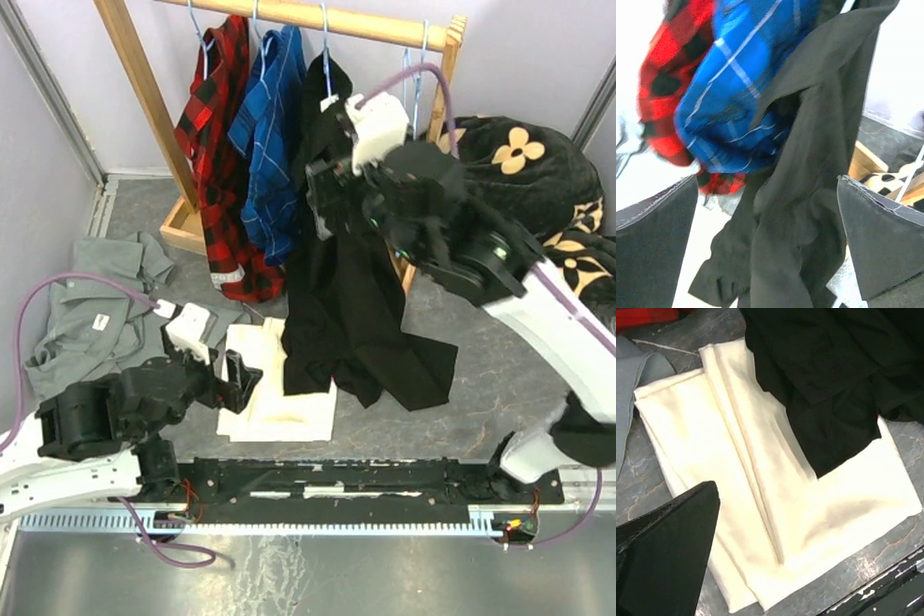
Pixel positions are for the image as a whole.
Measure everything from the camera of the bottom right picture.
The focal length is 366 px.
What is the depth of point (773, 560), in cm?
33.3
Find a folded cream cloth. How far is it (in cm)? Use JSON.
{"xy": [773, 489], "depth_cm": 34.7}
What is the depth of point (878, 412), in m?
0.39
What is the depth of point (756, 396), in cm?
36.7
